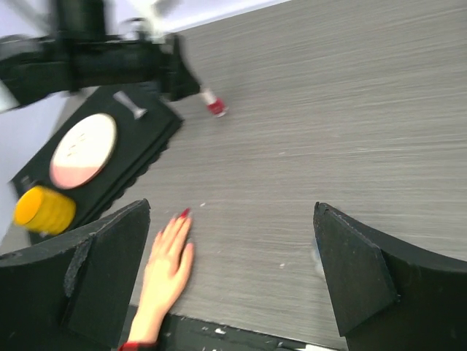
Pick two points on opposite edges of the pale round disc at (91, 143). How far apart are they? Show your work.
Actual size: about 22.0 cm
Edge pixels: (53, 182), (114, 121)
Size in pixels = sqrt((114 - 53)^2 + (182 - 121)^2) = 86 px
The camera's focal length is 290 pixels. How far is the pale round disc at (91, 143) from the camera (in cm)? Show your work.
Depth = focal length * actual size / size in pixels = 290 * 22.0 / 86 = 74.2 cm
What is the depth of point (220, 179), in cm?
54.3
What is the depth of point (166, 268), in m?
0.472
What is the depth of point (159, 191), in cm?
59.0
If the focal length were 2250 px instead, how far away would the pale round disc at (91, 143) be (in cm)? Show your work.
Depth = focal length * actual size / size in pixels = 2250 * 22.0 / 86 = 575.6 cm
